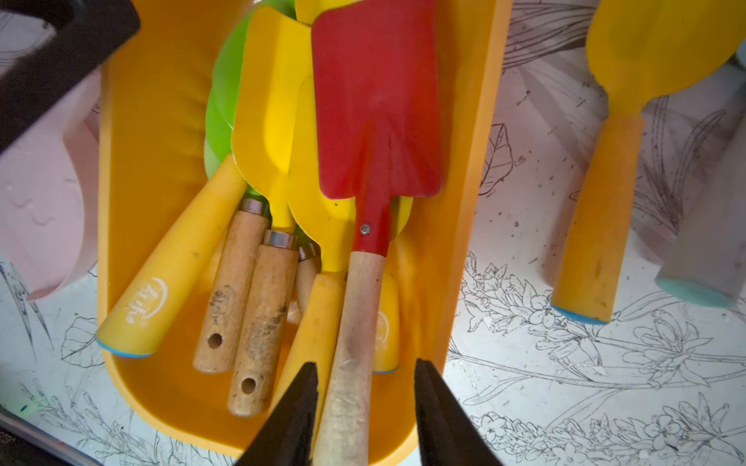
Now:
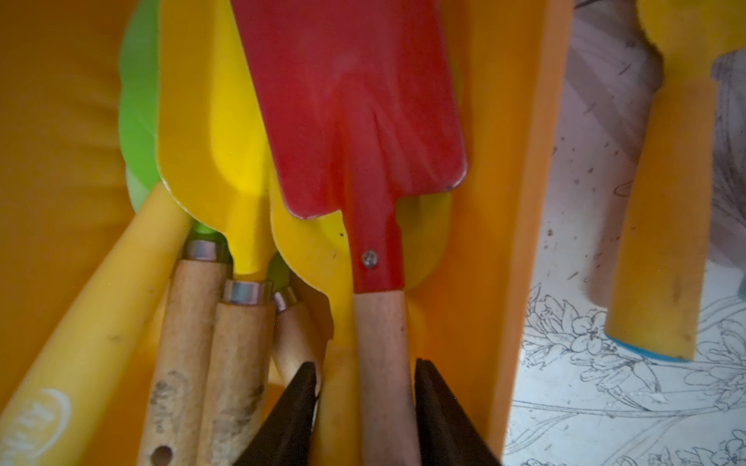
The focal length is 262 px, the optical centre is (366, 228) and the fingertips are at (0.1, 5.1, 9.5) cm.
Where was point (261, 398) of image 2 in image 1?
[284, 315]
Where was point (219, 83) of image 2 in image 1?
[273, 95]
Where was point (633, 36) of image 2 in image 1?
[588, 78]
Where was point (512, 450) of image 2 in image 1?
[476, 402]
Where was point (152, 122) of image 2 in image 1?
[231, 116]
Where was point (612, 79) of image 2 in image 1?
[571, 110]
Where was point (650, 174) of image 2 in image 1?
[591, 183]
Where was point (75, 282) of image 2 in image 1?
[166, 218]
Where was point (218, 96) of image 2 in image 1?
[271, 104]
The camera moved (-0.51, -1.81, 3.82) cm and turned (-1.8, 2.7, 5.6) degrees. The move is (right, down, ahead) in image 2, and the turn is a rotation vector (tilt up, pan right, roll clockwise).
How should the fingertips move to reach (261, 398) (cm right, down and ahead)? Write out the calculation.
In image 1: (284, 315)
Lens distortion: small
Without the rotation = (284, 315) rotated by (1.8, -2.7, -5.6) degrees = (280, 315)
Parallax in y = 315 − 398 = -83 px
Pixels from centre = 315 − 228 = 87 px
Depth = (focal length × move down − pixels from centre × move ahead) / parallax = (262 × (-1.81) − 87 × 3.82) / (-83) = (-474.22 − 332.34) / (-83) = -806.56 / (-83) = 9.7 cm
Right of the camera ≈ -3.9 cm
Down from the camera ≈ 5.9 cm
Offset = (right, down, depth) − fingertips = (-3.9, 5.9, 9.7) − (0.1, 5.1, 9.5) = (-4.0, 0.8, 0.2) cm
Between the fingers? maybe
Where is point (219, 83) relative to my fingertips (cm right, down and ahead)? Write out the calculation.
In image 1: (273, 95)
Lens distortion: small, but non-square pixels can throw off triangulation
Depth ≈ 10.4 cm
Right of the camera ≈ -5.9 cm
Down from the camera ≈ -5.4 cm
Offset = (right, down, depth) − fingertips = (-5.9, -5.4, 10.4) − (0.1, 5.1, 9.5) = (-6.0, -10.5, 0.9) cm
Between the fingers? no
